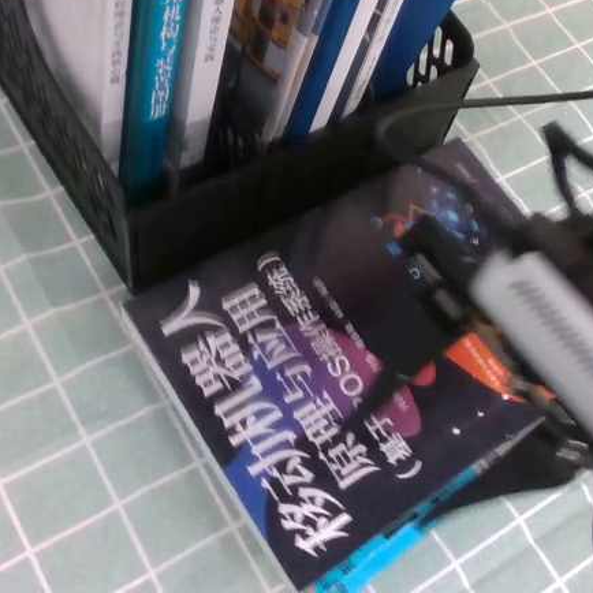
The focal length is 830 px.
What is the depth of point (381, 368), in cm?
46.1
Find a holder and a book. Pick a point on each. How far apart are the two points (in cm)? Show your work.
Holder: at (276, 182), depth ≈ 47.4 cm
Book: at (264, 343), depth ≈ 45.7 cm
Offset in the image plane ≈ 9.1 cm
Depth offset = 47.4 - 45.7 = 1.7 cm
Distance = sqrt(offset in the image plane^2 + depth offset^2) = sqrt(9.1^2 + 1.7^2) = 9.3 cm
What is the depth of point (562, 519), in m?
0.48
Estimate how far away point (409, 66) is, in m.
0.51
